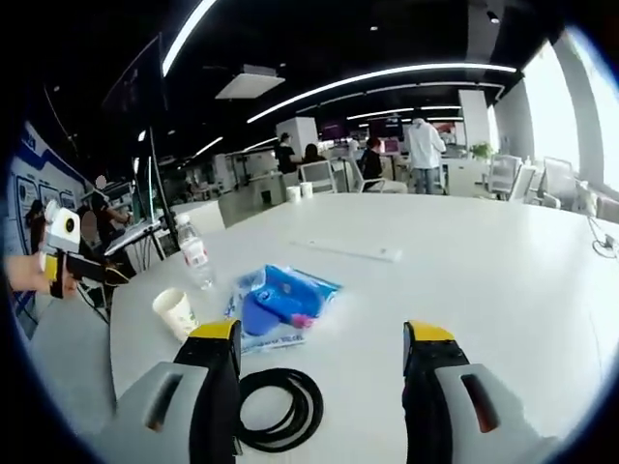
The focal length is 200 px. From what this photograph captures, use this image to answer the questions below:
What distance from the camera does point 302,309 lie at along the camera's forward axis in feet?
0.960

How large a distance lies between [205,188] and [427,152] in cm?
516.4

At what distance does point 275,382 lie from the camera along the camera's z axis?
18.9cm

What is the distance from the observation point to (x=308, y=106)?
16.653 feet

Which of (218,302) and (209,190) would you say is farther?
(209,190)

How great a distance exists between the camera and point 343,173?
354.4 centimetres

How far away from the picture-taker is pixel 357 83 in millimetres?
3831

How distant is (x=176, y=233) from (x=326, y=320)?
816 millimetres

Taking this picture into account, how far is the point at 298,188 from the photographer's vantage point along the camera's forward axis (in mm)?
1087

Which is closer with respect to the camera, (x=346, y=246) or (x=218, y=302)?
(x=218, y=302)

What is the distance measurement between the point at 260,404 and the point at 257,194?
5272 millimetres

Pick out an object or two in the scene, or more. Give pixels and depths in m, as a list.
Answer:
- paper cup (175, 311): 0.225 m

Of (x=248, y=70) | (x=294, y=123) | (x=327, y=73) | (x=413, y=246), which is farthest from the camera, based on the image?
(x=294, y=123)

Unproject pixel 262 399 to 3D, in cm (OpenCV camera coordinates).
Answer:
(-6.5, 18.8, 17.0)

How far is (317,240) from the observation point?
1.877 ft

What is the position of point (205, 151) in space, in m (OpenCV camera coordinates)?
(-3.144, -2.304, 4.641)

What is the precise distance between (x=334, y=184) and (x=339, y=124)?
1.285m

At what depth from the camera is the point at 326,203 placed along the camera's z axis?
3.180 ft
